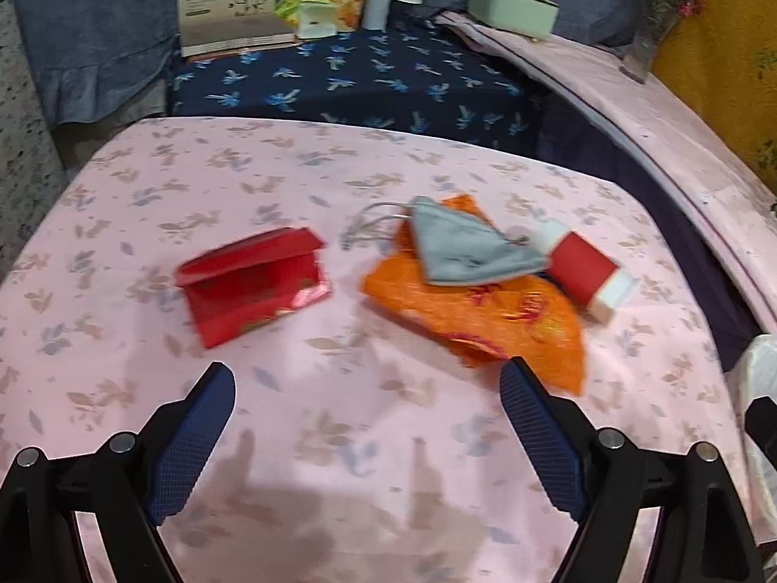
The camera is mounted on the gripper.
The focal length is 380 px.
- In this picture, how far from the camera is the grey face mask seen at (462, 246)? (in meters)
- The camera is 0.213 m from the grey face mask seen at (462, 246).
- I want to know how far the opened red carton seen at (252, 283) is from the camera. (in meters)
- The camera is 0.226 m from the opened red carton seen at (252, 283).
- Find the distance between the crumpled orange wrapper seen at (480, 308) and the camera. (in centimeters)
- Roughly 19.9 cm.
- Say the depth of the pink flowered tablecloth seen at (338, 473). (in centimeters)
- 17.5 cm or so.
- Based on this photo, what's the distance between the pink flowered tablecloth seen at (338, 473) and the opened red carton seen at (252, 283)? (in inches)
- They're about 4.9 in apart.
